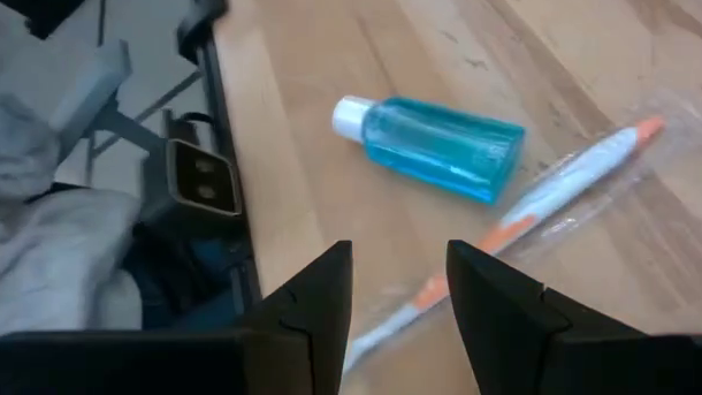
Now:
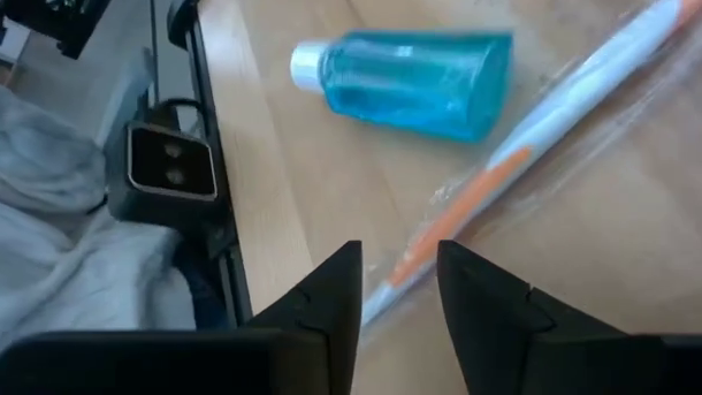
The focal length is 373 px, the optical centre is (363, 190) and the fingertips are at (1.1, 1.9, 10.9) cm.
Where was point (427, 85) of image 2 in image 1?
[462, 158]
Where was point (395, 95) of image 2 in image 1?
[433, 159]
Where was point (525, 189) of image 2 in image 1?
[526, 243]
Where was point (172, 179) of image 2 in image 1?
[202, 193]
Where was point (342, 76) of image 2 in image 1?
[386, 136]
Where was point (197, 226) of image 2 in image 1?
[214, 239]
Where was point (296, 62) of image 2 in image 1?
[339, 114]
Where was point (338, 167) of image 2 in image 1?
[366, 205]
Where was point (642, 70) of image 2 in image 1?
[611, 174]
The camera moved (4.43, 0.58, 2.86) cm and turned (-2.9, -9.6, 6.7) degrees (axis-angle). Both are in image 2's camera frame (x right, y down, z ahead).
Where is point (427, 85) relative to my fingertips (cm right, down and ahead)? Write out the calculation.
Same point in image 1: (462, 158)
Lens distortion: small
Corrected for the turn = (462, 158) rotated by (2.9, 9.6, -6.7) degrees = (528, 120)
Shift in x = 528 - 427 = 101 px
Pixels from centre = 528 - 363 = 165 px
Depth = (focal length × move right - pixels from centre × move ahead) / shift = (373 × 4.43 - 165 × 2.86) / 101 = (1652.39 - 471.9) / 101 = 1180.49 / 101 = 11.7 cm
Right of the camera = (x - centre x) × depth / focal length = (427 - 363) × 11.7 / 373 = 2.0 cm
Down from the camera = (y - centre y) × depth / focal length = (85 - 190) × 11.7 / 373 = -3.3 cm
Offset = (right, down, depth) - fingertips = (2.0, -3.3, 11.7) - (1.1, 1.9, 10.9) = (0.9, -5.2, 0.8) cm
Between the fingers? no
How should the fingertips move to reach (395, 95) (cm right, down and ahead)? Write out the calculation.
Same point in image 1: (433, 159)
Lens distortion: small
Corrected for the turn = (433, 159) rotated by (2.9, 9.6, -6.7) degrees = (495, 126)
Shift in x = 495 - 395 = 100 px
Pixels from centre = 495 - 363 = 132 px
Depth = (focal length × move right - pixels from centre × move ahead) / shift = (373 × 4.43 - 132 × 2.86) / 100 = (1652.39 - 377.52) / 100 = 1274.87 / 100 = 12.7 cm
Right of the camera = (x - centre x) × depth / focal length = (395 - 363) × 12.7 / 373 = 1.1 cm
Down from the camera = (y - centre y) × depth / focal length = (95 - 190) × 12.7 / 373 = -3.2 cm
Offset = (right, down, depth) - fingertips = (1.1, -3.2, 12.7) - (1.1, 1.9, 10.9) = (0.0, -5.1, 1.8) cm
Between the fingers? no
